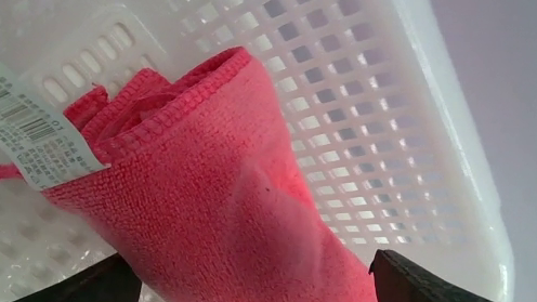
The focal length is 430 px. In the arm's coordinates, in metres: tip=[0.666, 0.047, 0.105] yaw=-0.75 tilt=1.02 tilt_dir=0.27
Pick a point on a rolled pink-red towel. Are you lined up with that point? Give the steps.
Rolled pink-red towel: pixel (227, 227)
Going straight down, the gripper lands at: (257, 257)
Error right in the image ≈ -0.022 m
Error up in the image ≈ 0.014 m
Image right, in the arm's axes = (cos(yaw), sin(yaw)) = (cos(-0.75), sin(-0.75)) = (0.732, -0.682)
Image up, in the arm's axes = (-sin(yaw), cos(yaw)) = (0.682, 0.732)
Move = error right · image right + error up · image up = -0.022 · (0.732, -0.682) + 0.014 · (0.682, 0.732) = (-0.007, 0.025) m
Target = tip + move = (0.666, 0.047) + (-0.007, 0.025) = (0.659, 0.072) m
Distance to move = √((-0.007)² + 0.025²) = 0.026 m
Lined up (within 0.02 m)? 0.026 ≥ 0.02, so no
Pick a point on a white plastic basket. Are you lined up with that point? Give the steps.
White plastic basket: pixel (401, 141)
Going straight down, the gripper lands at: (257, 257)
Error right in the image ≈ 0.073 m
Error up in the image ≈ 0.043 m
Image right, in the arm's axes = (cos(yaw), sin(yaw)) = (cos(-0.75), sin(-0.75)) = (0.732, -0.682)
Image up, in the arm's axes = (-sin(yaw), cos(yaw)) = (0.682, 0.732)
Move = error right · image right + error up · image up = 0.073 · (0.732, -0.682) + 0.043 · (0.682, 0.732) = (0.083, -0.018) m
Target = tip + move = (0.666, 0.047) + (0.083, -0.018) = (0.749, 0.029) m
Distance to move = √(0.083² + (-0.018)²) = 0.085 m
Lined up (within 0.02 m)? 0.085 ≥ 0.02, so no
